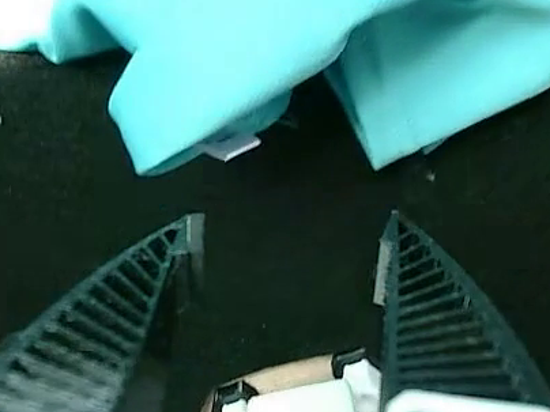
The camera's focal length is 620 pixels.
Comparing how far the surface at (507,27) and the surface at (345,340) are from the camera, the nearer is the surface at (507,27).
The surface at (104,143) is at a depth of 0.219 m.
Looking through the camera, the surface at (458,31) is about 0.206 m away.
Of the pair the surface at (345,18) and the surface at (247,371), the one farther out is the surface at (247,371).
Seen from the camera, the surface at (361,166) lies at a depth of 0.226 m.
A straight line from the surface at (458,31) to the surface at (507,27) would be 0.016 m long.
